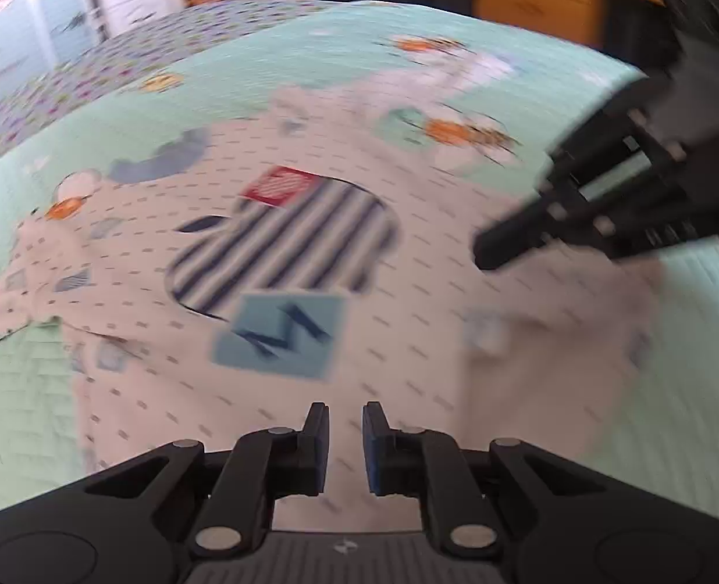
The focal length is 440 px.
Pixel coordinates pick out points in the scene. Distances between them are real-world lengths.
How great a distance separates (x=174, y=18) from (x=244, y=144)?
1.012 meters

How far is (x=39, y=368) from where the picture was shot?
0.216 metres

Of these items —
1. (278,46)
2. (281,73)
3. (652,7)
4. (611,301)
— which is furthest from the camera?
(652,7)

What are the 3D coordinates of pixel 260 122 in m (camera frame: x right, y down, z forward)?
(-0.093, -0.162, 0.384)

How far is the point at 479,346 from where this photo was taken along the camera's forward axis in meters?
0.200

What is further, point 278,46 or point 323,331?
point 278,46

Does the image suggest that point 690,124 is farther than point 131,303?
No

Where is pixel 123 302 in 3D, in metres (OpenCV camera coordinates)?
(-0.147, 0.005, 0.242)

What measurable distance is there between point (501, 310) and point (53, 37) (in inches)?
106.72

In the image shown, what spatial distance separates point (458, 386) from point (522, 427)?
0.035m

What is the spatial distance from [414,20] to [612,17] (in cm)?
104.7

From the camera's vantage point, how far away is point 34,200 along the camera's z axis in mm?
373

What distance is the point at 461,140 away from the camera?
0.326 metres

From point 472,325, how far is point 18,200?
0.504 meters

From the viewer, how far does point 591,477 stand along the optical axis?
0.229 ft

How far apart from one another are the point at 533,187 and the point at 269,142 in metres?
0.218

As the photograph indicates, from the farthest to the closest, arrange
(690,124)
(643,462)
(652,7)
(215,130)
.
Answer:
(652,7) → (215,130) → (643,462) → (690,124)

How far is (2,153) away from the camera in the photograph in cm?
53.4

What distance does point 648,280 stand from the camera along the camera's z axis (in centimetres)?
21.6

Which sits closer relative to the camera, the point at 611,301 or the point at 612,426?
the point at 612,426

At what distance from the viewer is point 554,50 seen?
1.580 feet

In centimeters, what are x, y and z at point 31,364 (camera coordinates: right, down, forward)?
(-21.2, 4.5, 21.8)

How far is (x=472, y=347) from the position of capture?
0.659 feet
